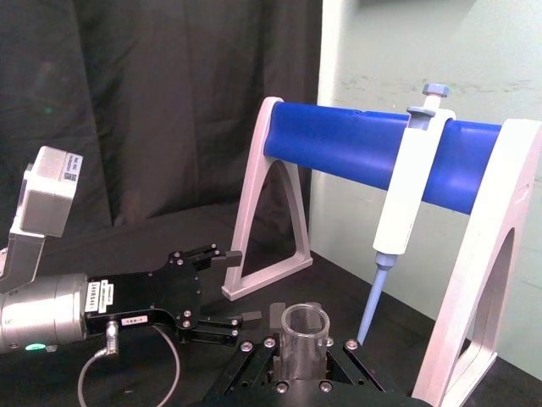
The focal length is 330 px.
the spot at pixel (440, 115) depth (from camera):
256 millimetres
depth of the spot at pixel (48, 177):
191 millimetres
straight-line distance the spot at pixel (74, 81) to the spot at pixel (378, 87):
620 millimetres
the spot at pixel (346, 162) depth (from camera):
347 millimetres
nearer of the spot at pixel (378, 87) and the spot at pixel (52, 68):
The spot at pixel (52, 68)
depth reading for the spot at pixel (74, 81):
586 millimetres
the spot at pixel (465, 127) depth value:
259 millimetres
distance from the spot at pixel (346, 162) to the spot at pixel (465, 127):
115 millimetres
